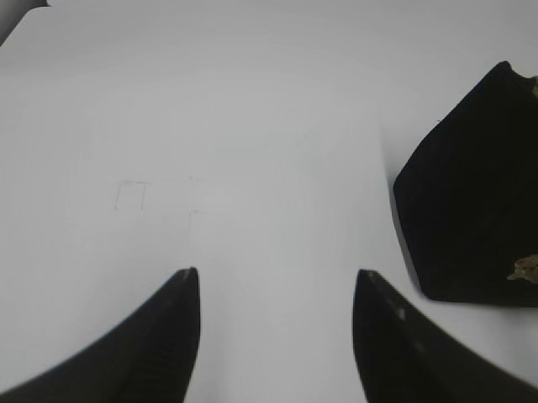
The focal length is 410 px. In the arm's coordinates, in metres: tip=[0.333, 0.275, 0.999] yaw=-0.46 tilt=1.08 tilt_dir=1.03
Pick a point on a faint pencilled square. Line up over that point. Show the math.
Faint pencilled square: at (132, 196)
Spot straight below the gripper: below the picture
Offset right in the picture ≈ -0.093 m
Offset up in the picture ≈ 0.161 m
Picture right, in the arm's axes = (cos(yaw), sin(yaw)) = (cos(-0.46), sin(-0.46)) = (0.896, -0.444)
Picture up, in the arm's axes = (-sin(yaw), cos(yaw)) = (0.444, 0.896)
Move = offset right × picture right + offset up × picture up = -0.093 × (0.896, -0.444) + 0.161 × (0.444, 0.896) = (-0.012, 0.186) m
Target = tip + move = (0.333, 0.275) + (-0.012, 0.186) = (0.321, 0.461) m
Length of the move = √((-0.012)² + 0.186²) = 0.186 m
Lined up already (within 0.02 m)? 0.186 ≥ 0.02, so no
